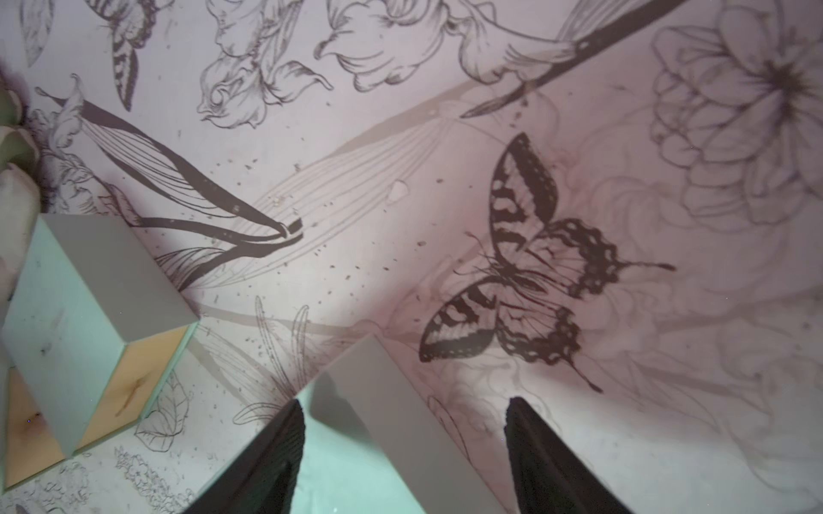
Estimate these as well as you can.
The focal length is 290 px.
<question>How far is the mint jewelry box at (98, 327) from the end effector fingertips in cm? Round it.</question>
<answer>~16 centimetres.</answer>
